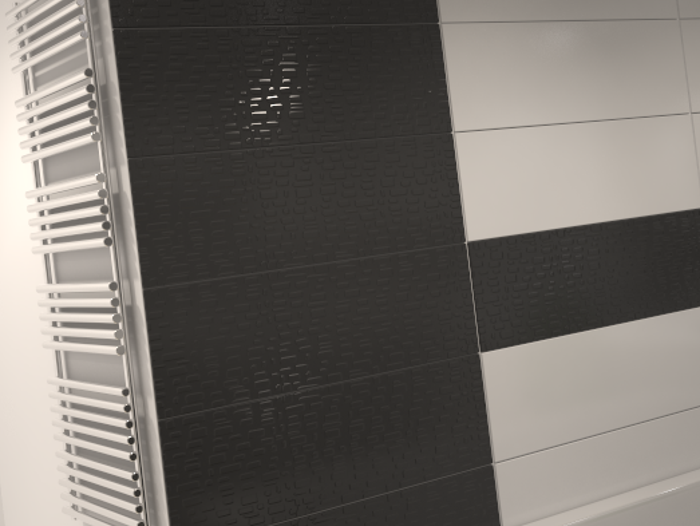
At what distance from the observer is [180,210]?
2.57m

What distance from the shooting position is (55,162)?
2856 millimetres

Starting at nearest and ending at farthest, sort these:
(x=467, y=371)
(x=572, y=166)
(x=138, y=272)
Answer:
1. (x=138, y=272)
2. (x=467, y=371)
3. (x=572, y=166)

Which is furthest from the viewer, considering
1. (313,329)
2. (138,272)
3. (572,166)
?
(572,166)

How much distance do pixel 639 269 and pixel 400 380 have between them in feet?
2.85

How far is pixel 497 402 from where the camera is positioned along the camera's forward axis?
305cm

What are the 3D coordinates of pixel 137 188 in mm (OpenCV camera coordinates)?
(-454, -160, 2513)

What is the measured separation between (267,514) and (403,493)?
38cm

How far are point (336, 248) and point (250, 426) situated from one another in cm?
46

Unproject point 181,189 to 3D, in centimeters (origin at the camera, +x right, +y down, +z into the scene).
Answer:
(-37, -16, 257)

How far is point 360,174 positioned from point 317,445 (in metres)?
0.64

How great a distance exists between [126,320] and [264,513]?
0.53 meters

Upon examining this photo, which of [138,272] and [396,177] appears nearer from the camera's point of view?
[138,272]

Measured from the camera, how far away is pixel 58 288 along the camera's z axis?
2.79m

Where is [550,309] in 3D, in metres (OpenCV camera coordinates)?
(0.53, 0.12, 3.16)

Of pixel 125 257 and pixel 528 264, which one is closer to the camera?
pixel 125 257

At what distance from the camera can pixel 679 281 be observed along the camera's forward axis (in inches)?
135

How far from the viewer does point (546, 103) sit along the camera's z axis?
318cm

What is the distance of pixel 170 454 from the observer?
100.0 inches

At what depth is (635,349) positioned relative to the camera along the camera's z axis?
3.33 meters

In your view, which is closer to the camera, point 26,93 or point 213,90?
point 213,90

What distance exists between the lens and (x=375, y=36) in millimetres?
2873

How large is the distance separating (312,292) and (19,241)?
0.90 meters
